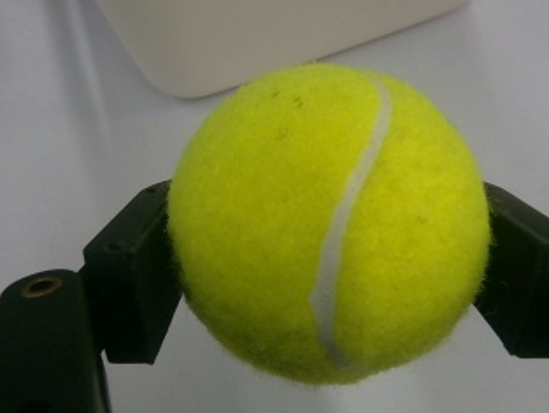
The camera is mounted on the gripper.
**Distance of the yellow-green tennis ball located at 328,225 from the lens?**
0.061 m

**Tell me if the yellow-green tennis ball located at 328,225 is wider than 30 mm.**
Yes

